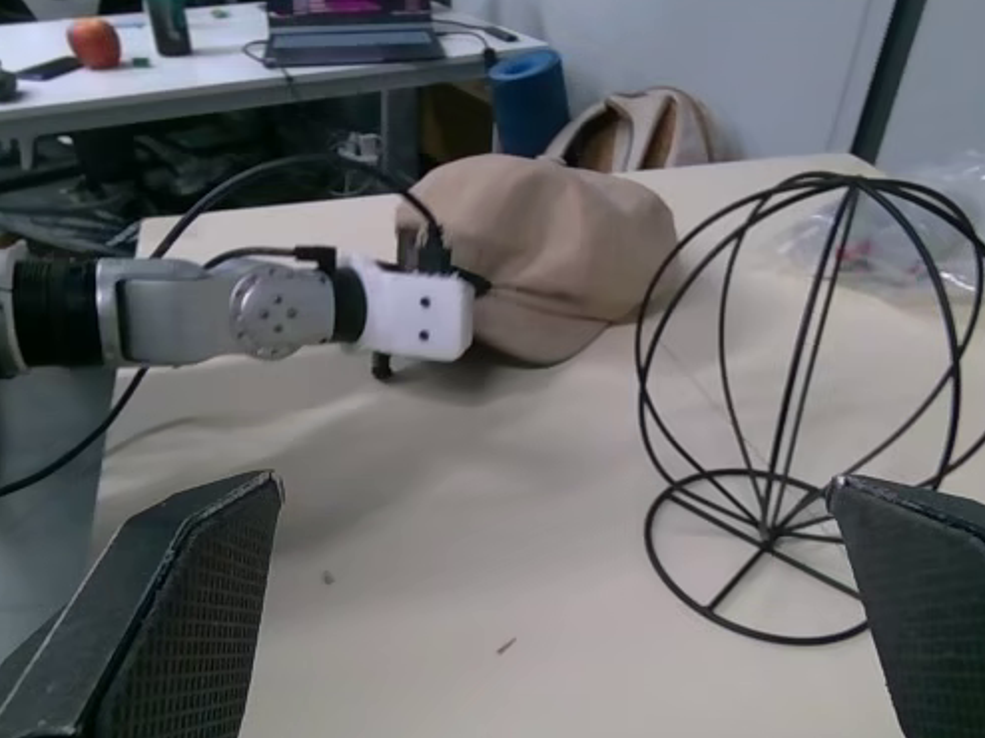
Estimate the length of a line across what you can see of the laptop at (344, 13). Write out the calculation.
Real size ≈ 27.4 cm
Edges: (271, 15), (432, 11)
Apparent size = √((432 - 271)² + (15 - 11)²) = 161 px
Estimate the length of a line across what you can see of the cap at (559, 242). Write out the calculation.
Real size ≈ 13.4 cm
Edges: (524, 160), (599, 334)
Apparent size = √((599 - 524)² + (334 - 160)²) = 189 px
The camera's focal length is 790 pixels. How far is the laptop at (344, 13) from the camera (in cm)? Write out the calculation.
Distance from the camera = focal length × real size / apparent size = 790 × 27.4 / 161 = 134.4 cm
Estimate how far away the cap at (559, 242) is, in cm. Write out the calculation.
Distance from the camera = focal length × real size / apparent size = 790 × 13.4 / 189 = 56.0 cm
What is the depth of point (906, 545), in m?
0.086
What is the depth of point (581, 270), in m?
0.556
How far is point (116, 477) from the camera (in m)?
0.451
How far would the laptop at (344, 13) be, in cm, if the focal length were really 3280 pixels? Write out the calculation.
Distance from the camera = focal length × real size / apparent size = 3280 × 27.4 / 161 = 558.2 cm
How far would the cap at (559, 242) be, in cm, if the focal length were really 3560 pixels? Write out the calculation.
Distance from the camera = focal length × real size / apparent size = 3560 × 13.4 / 189 = 252.4 cm
